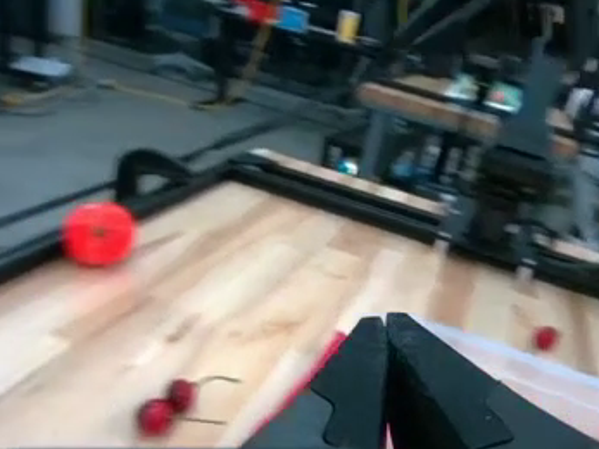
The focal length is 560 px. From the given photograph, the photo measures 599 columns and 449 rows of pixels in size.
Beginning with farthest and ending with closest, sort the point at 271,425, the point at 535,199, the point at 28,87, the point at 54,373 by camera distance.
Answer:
the point at 28,87
the point at 535,199
the point at 54,373
the point at 271,425

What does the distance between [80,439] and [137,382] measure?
2.46 inches

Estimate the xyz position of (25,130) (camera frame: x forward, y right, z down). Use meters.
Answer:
(3.479, -1.655, -0.568)

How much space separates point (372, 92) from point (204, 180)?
62.60 inches

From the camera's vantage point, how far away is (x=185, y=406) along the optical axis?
14.59 inches

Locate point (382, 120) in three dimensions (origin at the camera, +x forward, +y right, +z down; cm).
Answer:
(226.4, 33.8, -42.2)

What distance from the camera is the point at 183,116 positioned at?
461.4 centimetres

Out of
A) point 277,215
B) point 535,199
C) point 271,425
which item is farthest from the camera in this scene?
point 277,215

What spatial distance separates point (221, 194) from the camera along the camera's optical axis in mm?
780

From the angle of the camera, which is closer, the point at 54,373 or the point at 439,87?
the point at 54,373

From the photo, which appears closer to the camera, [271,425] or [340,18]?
[271,425]

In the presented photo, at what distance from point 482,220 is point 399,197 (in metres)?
0.20

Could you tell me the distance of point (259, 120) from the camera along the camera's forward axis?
4752 mm

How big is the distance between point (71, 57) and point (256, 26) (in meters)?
1.57

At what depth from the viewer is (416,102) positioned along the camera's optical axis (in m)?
2.15

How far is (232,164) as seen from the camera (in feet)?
2.80

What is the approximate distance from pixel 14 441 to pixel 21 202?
2.48 m

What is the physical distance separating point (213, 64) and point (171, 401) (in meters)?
4.88

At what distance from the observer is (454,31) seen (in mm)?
446

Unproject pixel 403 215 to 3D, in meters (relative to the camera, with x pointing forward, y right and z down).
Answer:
(0.818, 0.153, -0.014)

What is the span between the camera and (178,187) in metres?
0.73

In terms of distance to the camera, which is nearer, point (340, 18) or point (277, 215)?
point (277, 215)

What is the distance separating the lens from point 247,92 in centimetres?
493.1
